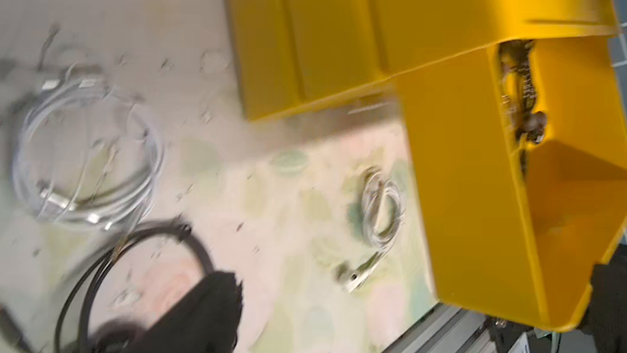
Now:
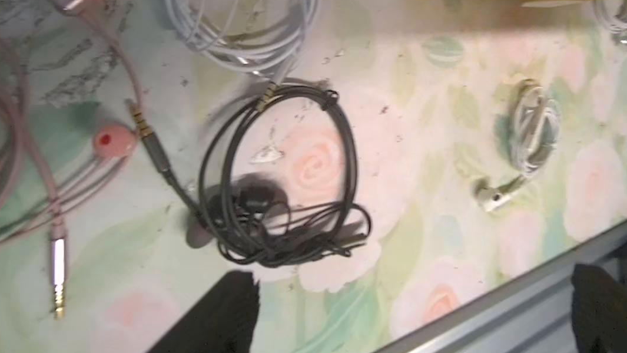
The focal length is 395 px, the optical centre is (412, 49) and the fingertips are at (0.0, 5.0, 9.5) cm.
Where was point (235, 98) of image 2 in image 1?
[89, 254]
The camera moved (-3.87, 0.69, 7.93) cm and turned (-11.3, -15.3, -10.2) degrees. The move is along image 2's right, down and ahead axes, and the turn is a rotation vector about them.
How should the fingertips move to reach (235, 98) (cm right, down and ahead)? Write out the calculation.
In image 1: (89, 254)
Lens distortion: small
Without the rotation = (89, 254) rotated by (11.3, 15.3, 10.2) degrees = (231, 102)
Shift in x = 231 - 235 = -4 px, too small to triangulate
Depth: about 19.0 cm
Right of the camera: about -8.5 cm
Down from the camera: about 2.2 cm
From the fingertips = (right, down, depth) - fingertips = (-8.5, 2.2, 19.0) - (0.0, 5.0, 9.5) = (-8.5, -2.8, 9.5) cm
If I closed now, would that point be between the fingertips? no
